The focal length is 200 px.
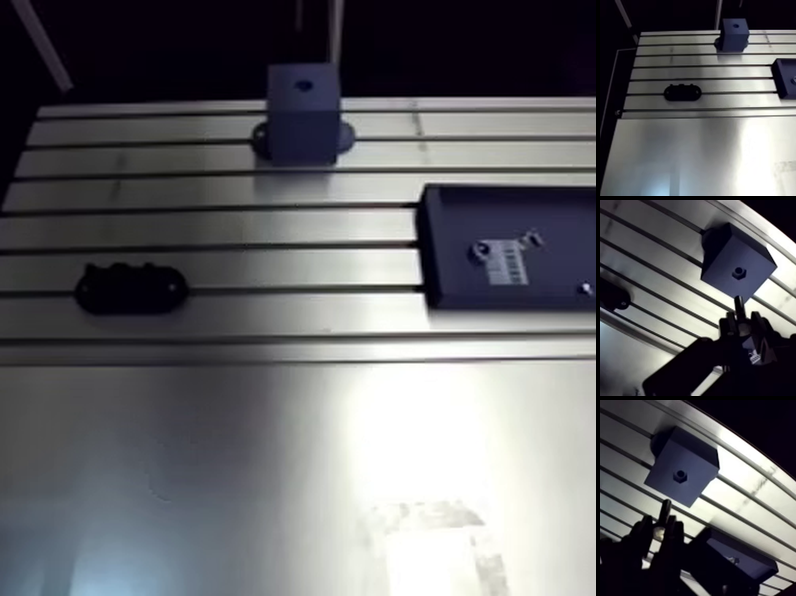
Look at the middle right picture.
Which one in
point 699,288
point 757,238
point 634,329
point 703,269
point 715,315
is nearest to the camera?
point 703,269

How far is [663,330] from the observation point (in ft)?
1.407

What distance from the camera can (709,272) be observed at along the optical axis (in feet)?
0.845

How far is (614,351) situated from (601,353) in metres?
0.055

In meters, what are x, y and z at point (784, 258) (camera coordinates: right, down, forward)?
(0.143, -0.067, 0.307)

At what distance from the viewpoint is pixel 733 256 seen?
0.794 ft

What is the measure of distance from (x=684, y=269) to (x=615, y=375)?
17.21 inches

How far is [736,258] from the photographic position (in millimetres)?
244

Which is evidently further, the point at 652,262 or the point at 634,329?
the point at 634,329

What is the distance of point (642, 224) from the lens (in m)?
0.298

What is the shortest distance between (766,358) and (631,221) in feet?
0.928

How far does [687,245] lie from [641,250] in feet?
0.261

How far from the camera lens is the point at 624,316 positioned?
41.6 cm

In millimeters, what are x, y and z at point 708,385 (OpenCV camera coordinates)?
(27, 248, 528)

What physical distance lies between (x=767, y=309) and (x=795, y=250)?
12.9 cm

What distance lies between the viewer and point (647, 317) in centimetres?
41.0

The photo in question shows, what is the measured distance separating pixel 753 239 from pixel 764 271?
0.064 meters

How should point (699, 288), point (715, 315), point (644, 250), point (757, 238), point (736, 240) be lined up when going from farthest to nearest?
point (715, 315), point (699, 288), point (644, 250), point (757, 238), point (736, 240)

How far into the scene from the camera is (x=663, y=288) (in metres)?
0.365

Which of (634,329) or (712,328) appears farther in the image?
(634,329)

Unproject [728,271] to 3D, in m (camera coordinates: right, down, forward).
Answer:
(0.038, -0.035, 0.254)

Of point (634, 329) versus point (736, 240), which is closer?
point (736, 240)

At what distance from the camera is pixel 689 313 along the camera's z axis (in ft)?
1.302
